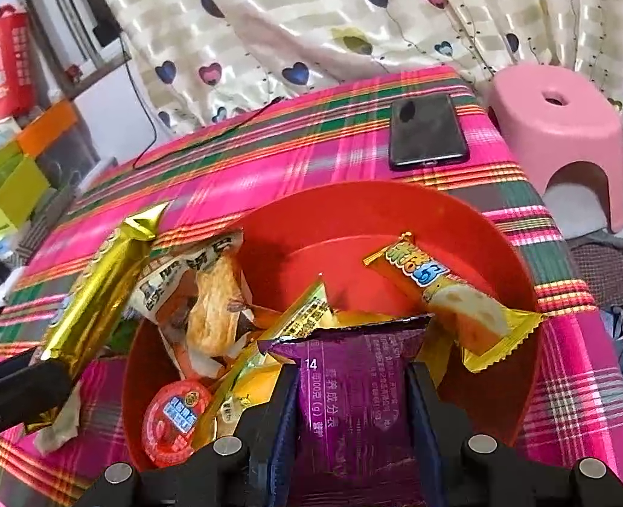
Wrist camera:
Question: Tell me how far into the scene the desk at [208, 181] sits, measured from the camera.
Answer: About 46.3 centimeters from the camera.

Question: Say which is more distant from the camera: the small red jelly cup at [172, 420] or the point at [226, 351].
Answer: Probably the point at [226, 351].

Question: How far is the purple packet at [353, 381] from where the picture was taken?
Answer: 10.6 centimeters from the camera.

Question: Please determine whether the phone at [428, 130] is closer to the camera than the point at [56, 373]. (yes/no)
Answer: No.

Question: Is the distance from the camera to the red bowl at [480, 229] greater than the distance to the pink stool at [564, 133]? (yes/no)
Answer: No.

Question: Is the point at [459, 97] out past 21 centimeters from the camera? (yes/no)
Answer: Yes.

